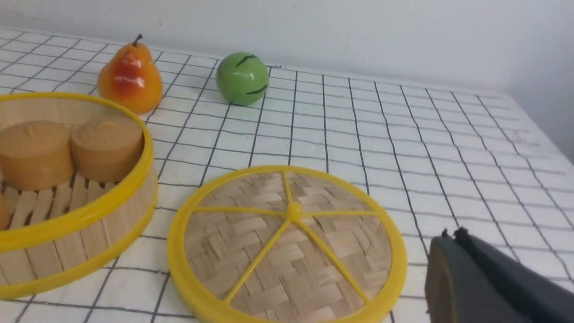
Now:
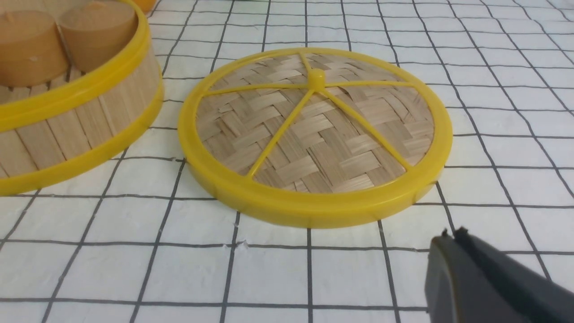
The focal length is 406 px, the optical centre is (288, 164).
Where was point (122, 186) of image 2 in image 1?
[111, 298]
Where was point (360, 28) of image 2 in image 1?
[338, 146]
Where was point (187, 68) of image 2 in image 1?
[180, 175]
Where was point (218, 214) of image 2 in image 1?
out of view
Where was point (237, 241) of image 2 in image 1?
out of view
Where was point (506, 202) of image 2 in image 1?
out of view
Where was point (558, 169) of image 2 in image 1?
hidden
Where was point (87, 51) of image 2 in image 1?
[94, 164]
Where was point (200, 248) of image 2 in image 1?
out of view
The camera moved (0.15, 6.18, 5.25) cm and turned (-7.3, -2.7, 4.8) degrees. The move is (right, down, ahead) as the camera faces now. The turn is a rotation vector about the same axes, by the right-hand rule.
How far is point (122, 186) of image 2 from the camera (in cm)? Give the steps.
Same point in image 1: (111, 298)
Lens distortion: small
With the camera's turn undone = (111, 298) rotated by (7.3, 2.7, -4.8) degrees = (148, 253)
Parallax in y = 253 - 186 = 67 px
Pixels from centre = 253 - 164 = 89 px
Depth = (focal length * move down - pixels from centre * move ahead) / parallax = (406 * 6.18 - 89 * 5.25) / 67 = (2509.08 - 467.25) / 67 = 2041.83 / 67 = 30.5 cm
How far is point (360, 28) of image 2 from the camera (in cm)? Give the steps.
Same point in image 1: (338, 146)
Lens distortion: small
With the camera's turn undone = (338, 146) rotated by (7.3, 2.7, -4.8) degrees = (355, 88)
Parallax in y = 88 - 28 = 60 px
Pixels from centre = 88 - 164 = -76 px
Depth = (focal length * move down - pixels from centre * move ahead) / parallax = (406 * 6.18 - (-76) * 5.25) / 60 = (2509.08 - (-399)) / 60 = 2908.08 / 60 = 48.5 cm
